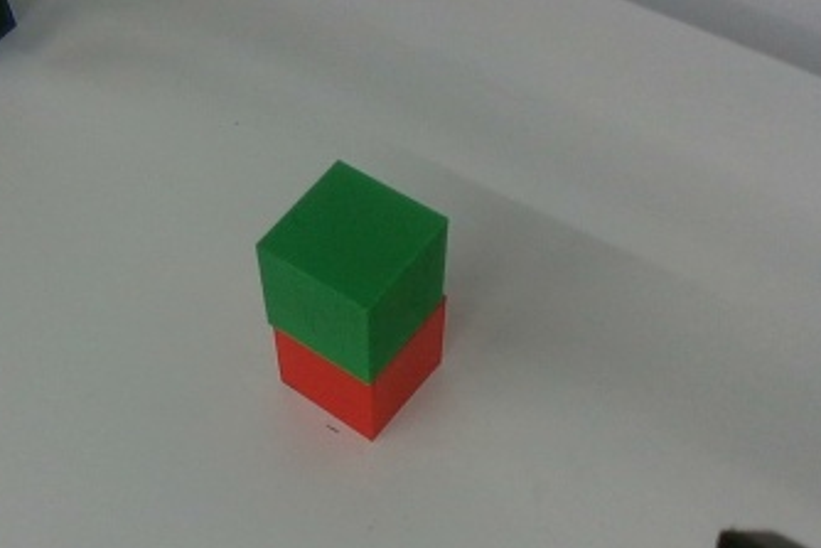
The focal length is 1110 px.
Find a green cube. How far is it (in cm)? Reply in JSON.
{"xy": [352, 254], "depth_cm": 38.8}
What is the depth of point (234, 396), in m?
0.47
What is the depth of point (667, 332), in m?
0.47
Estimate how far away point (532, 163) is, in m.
0.52
